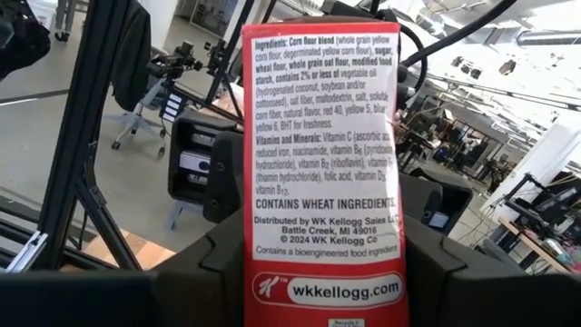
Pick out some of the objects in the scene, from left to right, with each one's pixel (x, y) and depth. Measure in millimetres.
black metal frame: [17, 233]; 559 mm
black metal frame: [71, 180]; 451 mm
black jacket: [129, 74]; 2205 mm
gray office chair: [132, 122]; 2710 mm
wooden desk: [149, 254]; 676 mm
wooden desk: [532, 242]; 2950 mm

